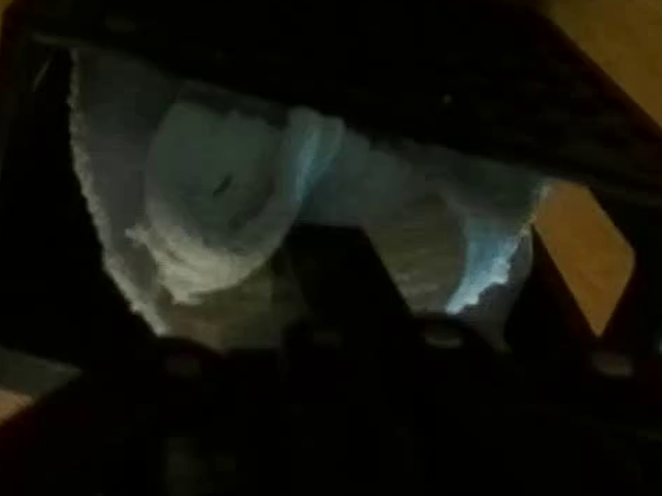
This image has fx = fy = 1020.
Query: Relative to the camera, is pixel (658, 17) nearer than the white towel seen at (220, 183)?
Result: No
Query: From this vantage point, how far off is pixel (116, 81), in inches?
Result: 7.1 inches
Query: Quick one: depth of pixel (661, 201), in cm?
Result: 19.1 centimetres
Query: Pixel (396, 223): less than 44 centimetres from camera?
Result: Yes
